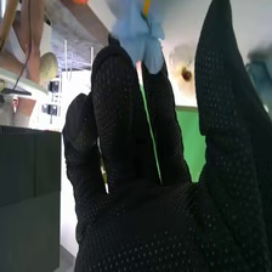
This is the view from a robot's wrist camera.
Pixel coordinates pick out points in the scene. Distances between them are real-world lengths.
direct distance point (45, 203)–point (44, 191): 3.0cm
lens-to-point (39, 209) distance: 55.6cm
point (45, 203) observed depth: 57.7cm
